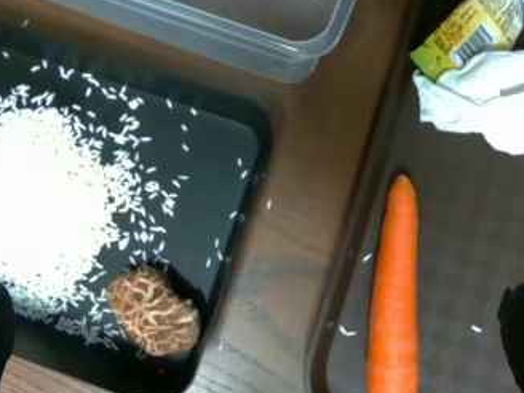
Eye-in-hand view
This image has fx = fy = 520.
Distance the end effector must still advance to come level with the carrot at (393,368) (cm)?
13.7 cm
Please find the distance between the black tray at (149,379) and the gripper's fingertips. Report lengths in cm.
26.7 cm
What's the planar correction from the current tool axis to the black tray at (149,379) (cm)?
6.9 cm to the left, 21.0 cm down
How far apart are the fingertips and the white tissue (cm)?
27.7 cm
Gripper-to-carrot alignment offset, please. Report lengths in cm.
7.7 cm to the right, 18.5 cm down
